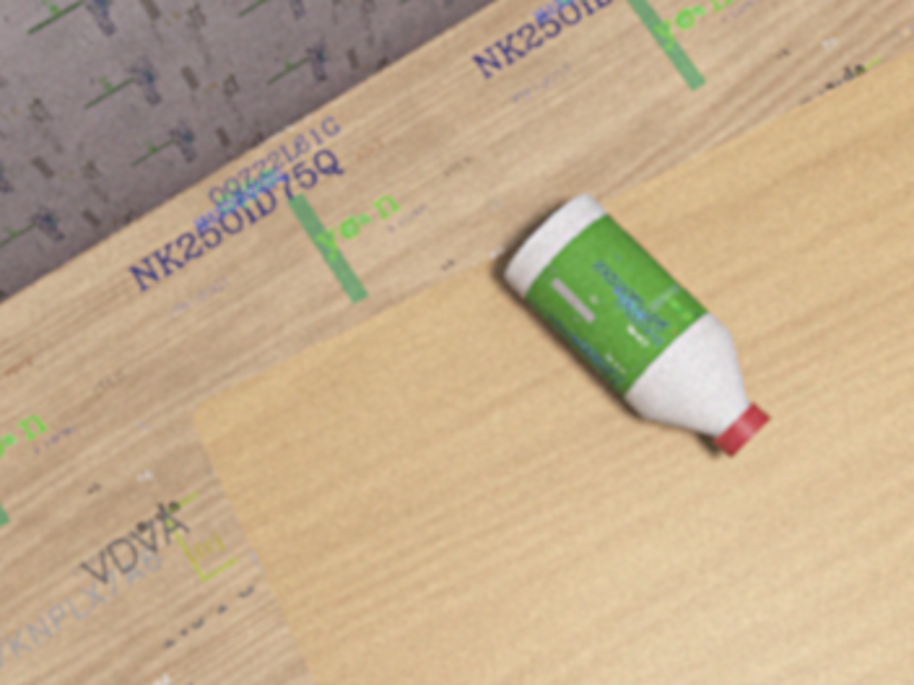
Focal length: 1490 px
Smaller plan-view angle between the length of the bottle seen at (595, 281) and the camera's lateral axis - 46 deg
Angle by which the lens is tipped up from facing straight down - 13 deg
